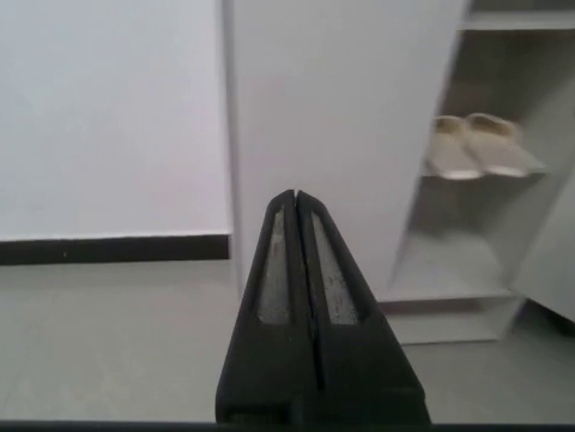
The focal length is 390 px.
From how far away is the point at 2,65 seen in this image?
20.66 inches

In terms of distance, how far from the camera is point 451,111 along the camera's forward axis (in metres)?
0.640

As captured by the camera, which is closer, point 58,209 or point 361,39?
point 361,39

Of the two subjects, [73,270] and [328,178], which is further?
[73,270]

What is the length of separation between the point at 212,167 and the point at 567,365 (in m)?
0.650

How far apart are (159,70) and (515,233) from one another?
559mm

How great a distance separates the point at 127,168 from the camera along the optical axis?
0.630m

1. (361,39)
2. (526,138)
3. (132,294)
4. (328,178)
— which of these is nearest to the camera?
(361,39)

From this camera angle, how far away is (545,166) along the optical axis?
50.8 cm

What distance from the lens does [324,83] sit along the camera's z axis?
1.200ft

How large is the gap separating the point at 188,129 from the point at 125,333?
1.135ft

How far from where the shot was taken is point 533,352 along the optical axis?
0.653m

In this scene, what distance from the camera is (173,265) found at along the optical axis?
0.730 meters

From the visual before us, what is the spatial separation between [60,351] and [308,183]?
0.482 meters

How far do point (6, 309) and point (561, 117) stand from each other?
0.873m

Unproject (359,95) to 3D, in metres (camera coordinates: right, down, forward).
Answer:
(0.068, -0.114, 0.377)

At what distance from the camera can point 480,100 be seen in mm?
631

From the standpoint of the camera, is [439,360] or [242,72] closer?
[242,72]

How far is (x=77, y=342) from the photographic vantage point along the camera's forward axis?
603 mm

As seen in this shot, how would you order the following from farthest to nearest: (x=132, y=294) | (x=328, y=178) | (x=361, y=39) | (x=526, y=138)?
(x=132, y=294) → (x=526, y=138) → (x=328, y=178) → (x=361, y=39)

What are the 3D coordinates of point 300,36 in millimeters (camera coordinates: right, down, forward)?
(10, -154, 338)

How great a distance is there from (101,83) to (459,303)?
26.83 inches

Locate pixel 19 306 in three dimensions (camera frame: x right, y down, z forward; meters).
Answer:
(-0.465, 0.157, 0.643)
